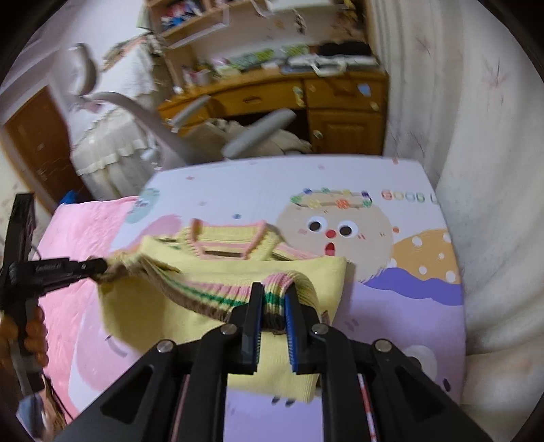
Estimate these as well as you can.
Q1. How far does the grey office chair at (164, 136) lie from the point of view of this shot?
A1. Looks like 0.418 meters.

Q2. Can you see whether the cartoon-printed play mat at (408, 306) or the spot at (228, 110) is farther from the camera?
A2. The spot at (228, 110) is the more distant one.

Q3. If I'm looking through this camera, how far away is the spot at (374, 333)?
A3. The camera is 0.196 meters from the spot at (374, 333).

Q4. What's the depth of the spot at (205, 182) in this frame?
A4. Roughly 0.425 meters.

